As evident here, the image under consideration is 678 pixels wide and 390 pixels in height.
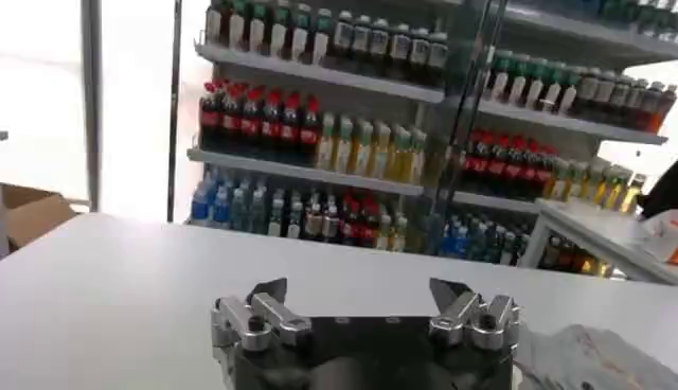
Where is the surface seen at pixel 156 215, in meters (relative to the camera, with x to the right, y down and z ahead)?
(-1.045, 0.092, 1.978)

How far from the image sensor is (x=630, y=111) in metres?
1.40

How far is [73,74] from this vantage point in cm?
171.8

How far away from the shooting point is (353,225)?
138.7 cm

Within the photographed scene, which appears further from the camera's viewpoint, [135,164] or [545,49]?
[135,164]

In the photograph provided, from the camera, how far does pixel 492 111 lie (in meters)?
1.31

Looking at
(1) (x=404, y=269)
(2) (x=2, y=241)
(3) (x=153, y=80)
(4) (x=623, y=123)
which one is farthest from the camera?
(3) (x=153, y=80)

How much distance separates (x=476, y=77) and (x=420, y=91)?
19.8cm

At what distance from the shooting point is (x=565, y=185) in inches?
56.50

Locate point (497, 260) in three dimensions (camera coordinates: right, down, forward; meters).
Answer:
(0.680, 0.262, 1.506)

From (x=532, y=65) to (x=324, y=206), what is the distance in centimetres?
95.3

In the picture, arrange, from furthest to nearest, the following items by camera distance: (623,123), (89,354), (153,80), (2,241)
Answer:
(153,80)
(623,123)
(2,241)
(89,354)

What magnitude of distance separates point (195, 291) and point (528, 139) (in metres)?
1.55

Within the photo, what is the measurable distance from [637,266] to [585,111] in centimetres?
77.1

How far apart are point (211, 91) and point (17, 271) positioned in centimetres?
94.6

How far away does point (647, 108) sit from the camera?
139.4cm

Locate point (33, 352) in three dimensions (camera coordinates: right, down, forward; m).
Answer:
(-0.258, 0.128, 0.292)

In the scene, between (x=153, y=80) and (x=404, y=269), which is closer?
(x=404, y=269)

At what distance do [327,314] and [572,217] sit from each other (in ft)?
3.32

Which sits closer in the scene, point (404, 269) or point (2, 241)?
point (404, 269)

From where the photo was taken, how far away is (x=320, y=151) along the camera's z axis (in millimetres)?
1299

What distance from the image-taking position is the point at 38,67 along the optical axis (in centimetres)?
169.9

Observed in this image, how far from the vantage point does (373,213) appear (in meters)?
1.39
